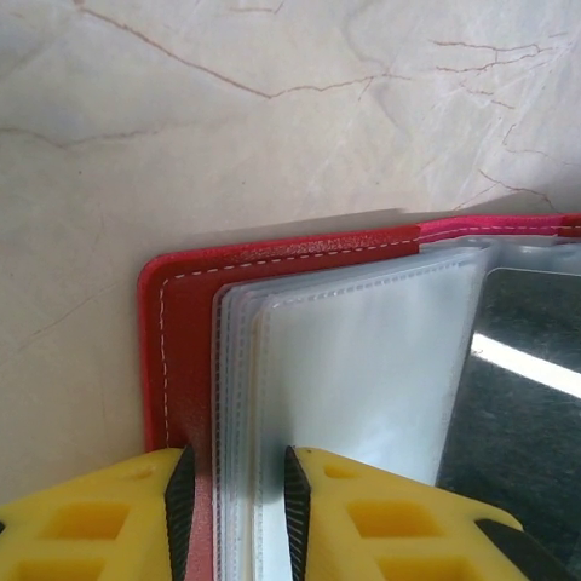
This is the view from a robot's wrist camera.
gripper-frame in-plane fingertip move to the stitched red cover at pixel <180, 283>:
left 0.01m; up 0.04m
